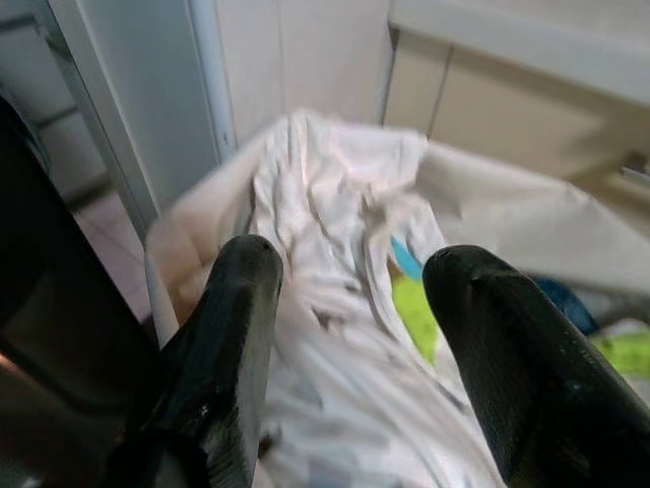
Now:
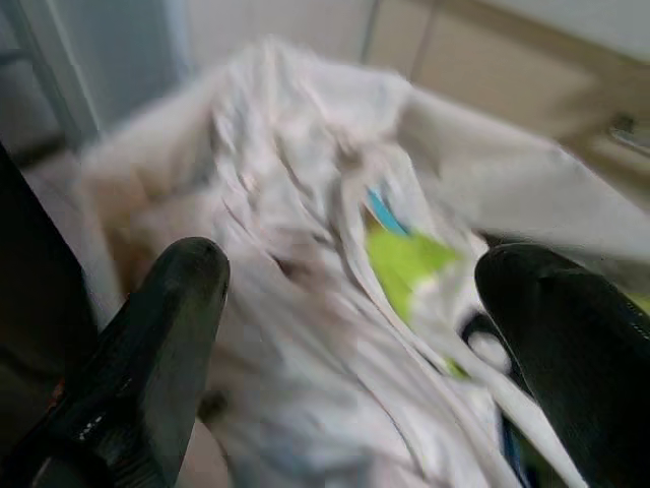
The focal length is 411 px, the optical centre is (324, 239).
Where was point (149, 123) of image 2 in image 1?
[200, 194]
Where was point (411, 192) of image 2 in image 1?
[433, 239]
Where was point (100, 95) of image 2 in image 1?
[150, 158]
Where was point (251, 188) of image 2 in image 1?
[287, 244]
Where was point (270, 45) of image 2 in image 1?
[300, 116]
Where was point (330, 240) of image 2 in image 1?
[360, 288]
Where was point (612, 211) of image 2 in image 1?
[627, 250]
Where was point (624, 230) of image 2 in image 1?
[639, 267]
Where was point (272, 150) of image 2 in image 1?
[305, 208]
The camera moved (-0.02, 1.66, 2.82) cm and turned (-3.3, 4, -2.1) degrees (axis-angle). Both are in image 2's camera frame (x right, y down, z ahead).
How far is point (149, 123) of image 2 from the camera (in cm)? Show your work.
In image 1: (200, 194)
Lens distortion: small
Corrected for the turn = (200, 194) rotated by (3.3, -4, 2.1) degrees = (169, 163)
Parallax in y = 163 - 123 = 40 px
Pixels from centre = 163 - 239 = -76 px
Depth = (focal length * move down - pixels from centre * move ahead) / parallax = (411 * 1.66 - (-76) * 2.82) / 40 = (682.26 - (-214.32)) / 40 = 896.58 / 40 = 22.4 cm
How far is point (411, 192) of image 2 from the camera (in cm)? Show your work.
In image 1: (433, 239)
Lens distortion: small
Corrected for the turn = (433, 239) rotated by (3.3, -4, 2.1) degrees = (403, 219)
Parallax in y = 219 - 192 = 27 px
Pixels from centre = 219 - 239 = -20 px
Depth = (focal length * move down - pixels from centre * move ahead) / parallax = (411 * 1.66 - (-20) * 2.82) / 27 = (682.26 - (-56.4)) / 27 = 738.66 / 27 = 27.4 cm
